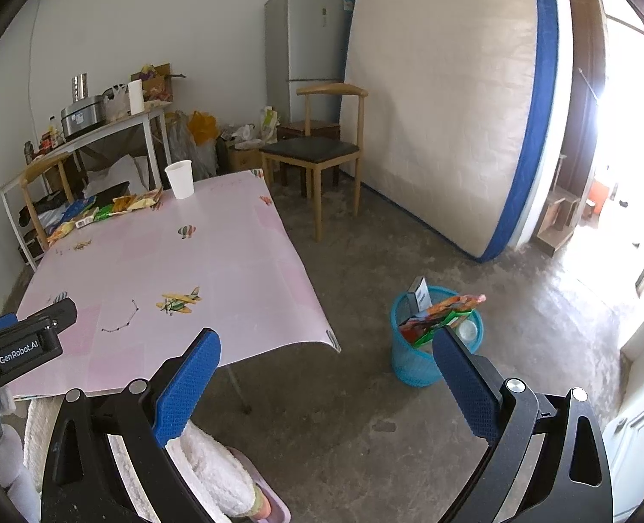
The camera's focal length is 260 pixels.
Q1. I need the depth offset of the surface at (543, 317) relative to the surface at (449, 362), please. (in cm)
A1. Close to 70.8 cm.

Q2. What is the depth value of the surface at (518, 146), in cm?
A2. Somewhere near 75.2 cm.

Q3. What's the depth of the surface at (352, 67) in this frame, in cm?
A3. Its depth is about 144.0 cm.

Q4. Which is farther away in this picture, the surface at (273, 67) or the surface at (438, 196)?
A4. The surface at (273, 67) lies farther out.

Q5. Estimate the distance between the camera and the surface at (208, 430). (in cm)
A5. I'd say 54.2 cm.

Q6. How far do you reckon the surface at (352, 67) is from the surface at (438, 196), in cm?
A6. That's roughly 110.0 cm.

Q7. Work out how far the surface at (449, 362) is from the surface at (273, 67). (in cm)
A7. I'd say 235.2 cm.

